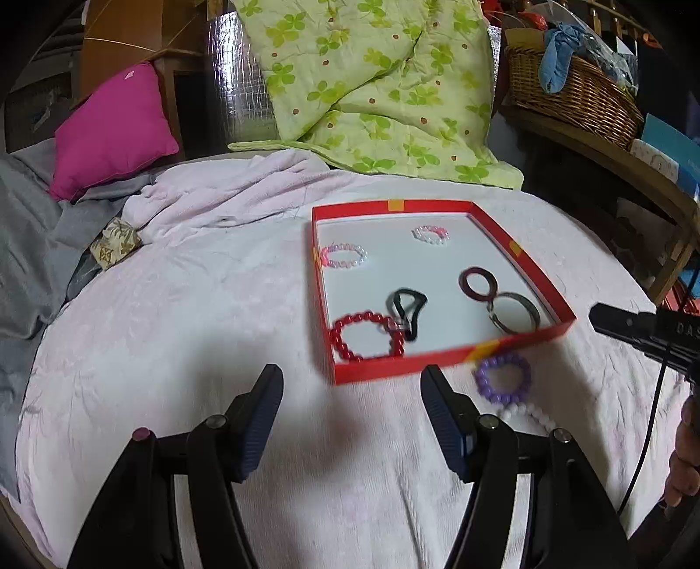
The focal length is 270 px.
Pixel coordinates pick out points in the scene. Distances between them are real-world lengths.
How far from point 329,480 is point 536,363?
0.704 ft

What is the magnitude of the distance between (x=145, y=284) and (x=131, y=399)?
188mm

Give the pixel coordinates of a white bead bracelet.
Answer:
(533, 412)

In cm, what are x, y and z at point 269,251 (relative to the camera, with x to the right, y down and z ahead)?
(-10.8, -6.6, 34.4)

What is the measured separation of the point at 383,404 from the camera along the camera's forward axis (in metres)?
0.198

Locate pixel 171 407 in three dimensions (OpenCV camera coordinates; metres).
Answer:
(-0.156, 0.093, 0.183)

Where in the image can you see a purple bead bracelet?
(502,377)

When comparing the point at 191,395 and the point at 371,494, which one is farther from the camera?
the point at 191,395

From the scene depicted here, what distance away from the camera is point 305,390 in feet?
0.675

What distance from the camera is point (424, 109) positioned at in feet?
2.075

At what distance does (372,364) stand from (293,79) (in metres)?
0.842

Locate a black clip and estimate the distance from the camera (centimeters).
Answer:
(407, 310), 25.9 centimeters

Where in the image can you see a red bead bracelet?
[366, 335]

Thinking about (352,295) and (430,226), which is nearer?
(352,295)

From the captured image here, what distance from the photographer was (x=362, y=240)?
0.347m

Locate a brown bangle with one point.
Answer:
(516, 312)

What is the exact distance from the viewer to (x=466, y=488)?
14.3 centimetres

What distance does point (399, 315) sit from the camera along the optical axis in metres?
0.247

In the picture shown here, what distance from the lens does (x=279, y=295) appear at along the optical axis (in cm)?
28.4

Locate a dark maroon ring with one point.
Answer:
(477, 283)

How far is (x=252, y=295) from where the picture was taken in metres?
0.283

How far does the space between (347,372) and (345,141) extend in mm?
682

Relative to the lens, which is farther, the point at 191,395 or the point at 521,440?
the point at 191,395
